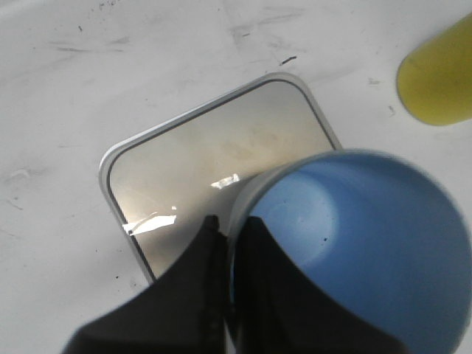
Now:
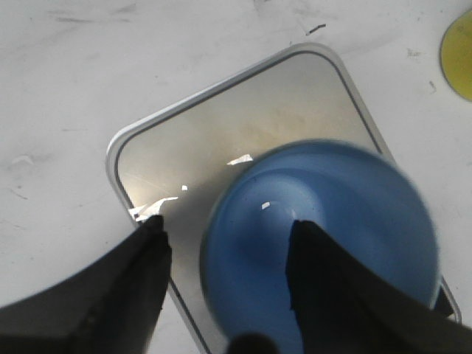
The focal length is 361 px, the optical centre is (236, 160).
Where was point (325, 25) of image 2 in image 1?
[296, 57]
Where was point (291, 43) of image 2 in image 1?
[266, 72]
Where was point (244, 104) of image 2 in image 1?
[224, 123]
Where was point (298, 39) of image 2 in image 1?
[272, 69]
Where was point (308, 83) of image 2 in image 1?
[280, 106]
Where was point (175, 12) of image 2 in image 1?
[164, 44]
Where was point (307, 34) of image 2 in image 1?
[280, 64]
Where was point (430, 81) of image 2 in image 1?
[389, 106]
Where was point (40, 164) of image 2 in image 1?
[37, 178]
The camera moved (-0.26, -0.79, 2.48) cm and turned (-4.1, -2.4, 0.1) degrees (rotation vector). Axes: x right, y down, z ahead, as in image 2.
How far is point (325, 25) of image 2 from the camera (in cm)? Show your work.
Match in image 1: (296, 57)
Lens distortion: small
With the camera's turn undone = (296, 57) rotated by (4.1, 2.4, -0.1) degrees = (313, 27)
Parallax in x = 313 - 325 = -12 px
Pixels from centre = 313 - 236 = 77 px
Depth = (focal length · move right - pixels from centre · move ahead) / parallax = (361 · (-0.26) - 77 · 2.48) / (-12) = (-93.86 - 190.96) / (-12) = -284.82 / (-12) = 23.7 cm
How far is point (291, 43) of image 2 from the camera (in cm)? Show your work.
Match in image 1: (266, 72)
Lens distortion: small
With the camera's turn undone = (266, 72) rotated by (4.1, 2.4, -0.1) degrees = (282, 44)
Parallax in x = 282 - 291 = -9 px, too small to triangulate
Depth by eye ≈ 23.6 cm
